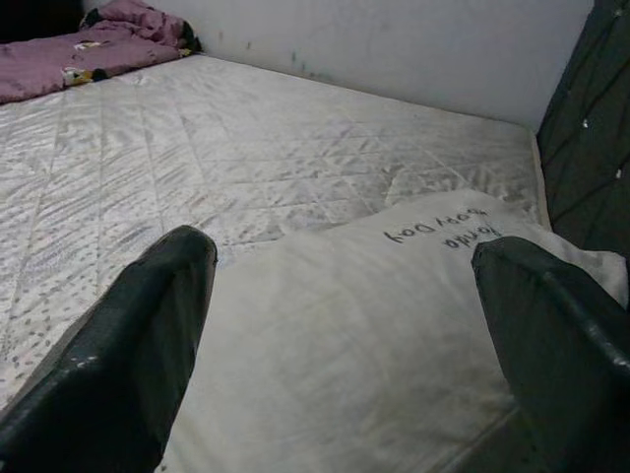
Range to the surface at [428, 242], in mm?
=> 427 mm
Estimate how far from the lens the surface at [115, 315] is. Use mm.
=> 62 mm
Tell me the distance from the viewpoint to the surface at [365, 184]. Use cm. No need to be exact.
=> 86 cm
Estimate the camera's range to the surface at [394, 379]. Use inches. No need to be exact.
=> 12 in
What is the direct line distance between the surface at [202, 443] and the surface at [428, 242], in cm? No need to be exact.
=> 29 cm
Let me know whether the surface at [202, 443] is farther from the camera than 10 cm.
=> Yes
